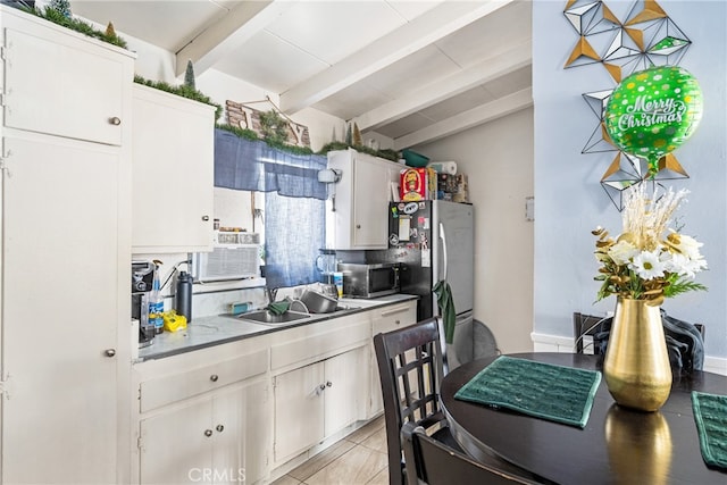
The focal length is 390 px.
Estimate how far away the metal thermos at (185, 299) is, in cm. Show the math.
Edges: (187, 273), (186, 321)
True size parallel to the image plane ≈ 28.1 cm
Size in pixels = sqrt((187 - 186)^2 + (321 - 273)^2) = 48 px
Depth = focal length * true size / size in pixels = 390 * 28.1 / 48 = 228.3 cm
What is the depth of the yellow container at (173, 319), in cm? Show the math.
Edges: (163, 321), (187, 321)
True size parallel to the image plane ≈ 12.9 cm
Size in pixels = 187 - 163 = 24 px
Depth = focal length * true size / size in pixels = 390 * 12.9 / 24 = 209.6 cm
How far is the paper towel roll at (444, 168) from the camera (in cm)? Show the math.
Edges: (427, 167), (457, 165)
True size parallel to the image plane ≈ 30.9 cm
Size in pixels = sqrt((457 - 427)^2 + (167 - 165)^2) = 30 px
Depth = focal length * true size / size in pixels = 390 * 30.9 / 30 = 401.7 cm
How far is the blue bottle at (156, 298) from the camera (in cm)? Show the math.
Edges: (155, 261), (155, 334)
True size parallel to the image plane ≈ 38.6 cm
Size in pixels = 334 - 261 = 73 px
Depth = focal length * true size / size in pixels = 390 * 38.6 / 73 = 206.2 cm
